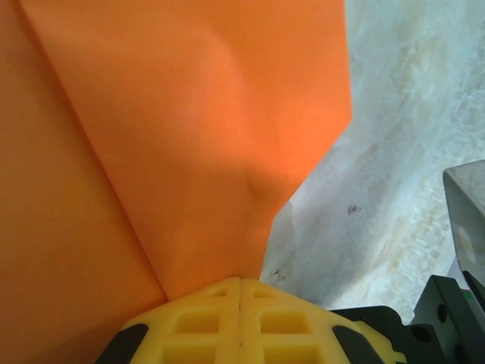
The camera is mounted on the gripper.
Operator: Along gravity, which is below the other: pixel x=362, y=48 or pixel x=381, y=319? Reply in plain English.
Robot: Pixel x=362, y=48 is lower.
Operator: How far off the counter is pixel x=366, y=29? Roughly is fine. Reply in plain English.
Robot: Its height is 0 centimetres.
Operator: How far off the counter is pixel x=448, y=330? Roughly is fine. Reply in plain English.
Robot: It's 5 centimetres up.
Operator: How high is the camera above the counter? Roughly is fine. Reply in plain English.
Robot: The camera is at 5 centimetres.
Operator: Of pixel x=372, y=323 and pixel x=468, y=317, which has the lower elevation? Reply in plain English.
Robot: Pixel x=372, y=323 is lower.
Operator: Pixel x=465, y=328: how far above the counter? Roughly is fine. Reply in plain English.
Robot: It's 5 centimetres up.
